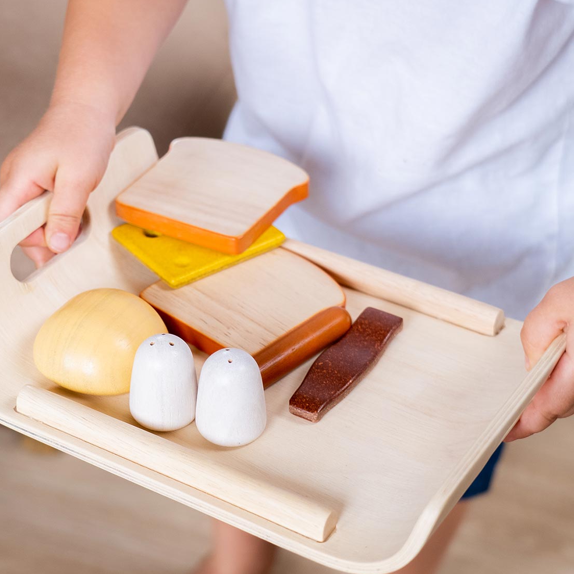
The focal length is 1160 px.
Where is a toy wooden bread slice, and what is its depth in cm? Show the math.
Location: (257, 311)
Opposite edges: (141, 295), (347, 312)
Apparent span = √((347 - 141)² + (312 - 295)²) = 207 px
Physical span ≈ 11.3 cm
Depth = focal length · physical span / apparent span = 1160 · 11.3 / 207 = 63.3 cm
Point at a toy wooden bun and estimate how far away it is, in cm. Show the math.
Location: (95, 340)
Opposite edges: (42, 372), (151, 307)
Apparent span = √((151 - 42)² + (372 - 307)²) = 127 px
Physical span ≈ 6.5 cm
Depth = focal length · physical span / apparent span = 1160 · 6.5 / 127 = 59.4 cm
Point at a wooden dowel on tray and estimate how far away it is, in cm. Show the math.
Location: (178, 462)
Opposite edges: (19, 393), (333, 526)
Apparent span = √((333 - 19)² + (526 - 393)²) = 341 px
Physical span ≈ 15.8 cm
Depth = focal length · physical span / apparent span = 1160 · 15.8 / 341 = 53.7 cm
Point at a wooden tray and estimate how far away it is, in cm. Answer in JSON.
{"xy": [295, 455], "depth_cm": 56.2}
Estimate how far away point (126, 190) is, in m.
0.700
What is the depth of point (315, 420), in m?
0.576
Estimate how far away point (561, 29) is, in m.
0.677
